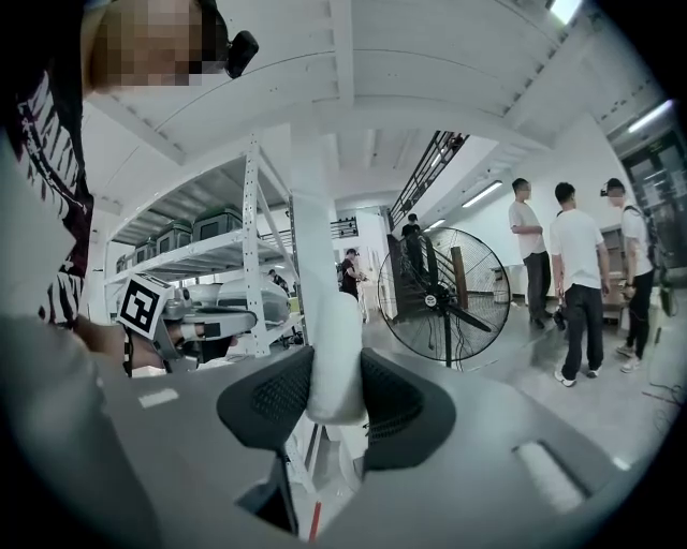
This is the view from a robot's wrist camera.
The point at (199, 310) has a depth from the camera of 7.9 inches.
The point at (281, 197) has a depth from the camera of 41.8 inches.
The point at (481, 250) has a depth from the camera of 24.1 inches.
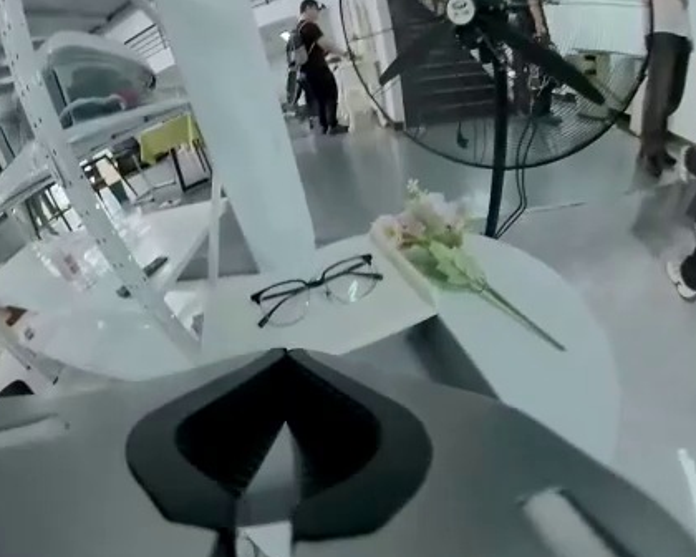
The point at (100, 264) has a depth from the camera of 25.4 inches.
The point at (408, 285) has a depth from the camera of 11.7 inches.
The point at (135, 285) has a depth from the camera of 15.8 inches.
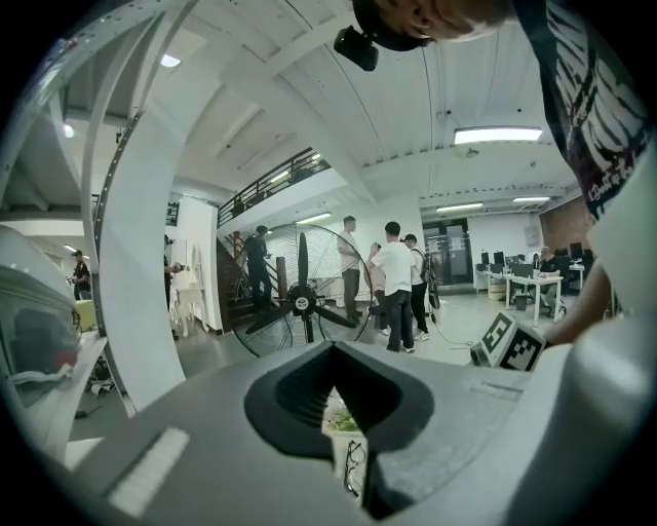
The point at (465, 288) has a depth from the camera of 156.4 inches.
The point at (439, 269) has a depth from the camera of 169.6 inches.
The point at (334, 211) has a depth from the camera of 145.6 inches.
